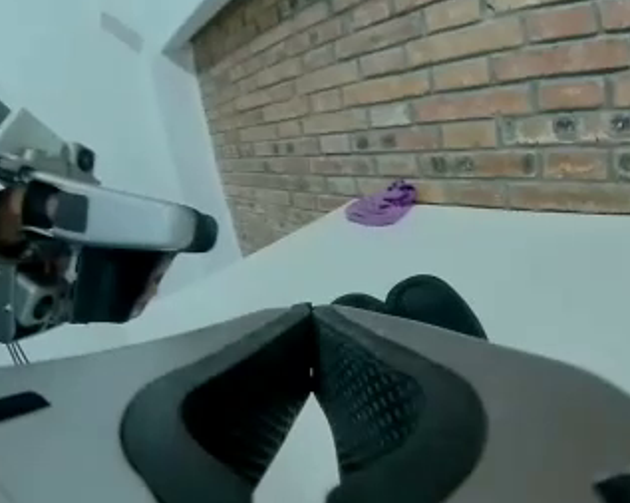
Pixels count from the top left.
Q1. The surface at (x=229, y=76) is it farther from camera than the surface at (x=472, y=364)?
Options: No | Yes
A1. Yes

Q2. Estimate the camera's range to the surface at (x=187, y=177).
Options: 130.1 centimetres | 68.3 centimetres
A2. 130.1 centimetres

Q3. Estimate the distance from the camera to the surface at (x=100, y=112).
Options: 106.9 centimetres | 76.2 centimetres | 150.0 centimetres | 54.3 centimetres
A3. 106.9 centimetres

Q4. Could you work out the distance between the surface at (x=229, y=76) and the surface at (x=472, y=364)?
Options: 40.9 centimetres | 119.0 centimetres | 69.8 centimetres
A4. 119.0 centimetres

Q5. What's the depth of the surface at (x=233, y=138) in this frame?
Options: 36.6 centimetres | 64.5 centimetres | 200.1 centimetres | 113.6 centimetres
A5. 113.6 centimetres

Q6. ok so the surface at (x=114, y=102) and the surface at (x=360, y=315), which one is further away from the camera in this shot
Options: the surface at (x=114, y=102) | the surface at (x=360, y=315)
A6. the surface at (x=114, y=102)

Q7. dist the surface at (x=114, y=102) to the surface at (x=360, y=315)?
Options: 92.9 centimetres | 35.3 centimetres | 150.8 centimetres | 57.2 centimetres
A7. 150.8 centimetres

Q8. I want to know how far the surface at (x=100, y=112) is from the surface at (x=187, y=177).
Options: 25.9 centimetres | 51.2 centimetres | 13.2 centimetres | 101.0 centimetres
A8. 51.2 centimetres

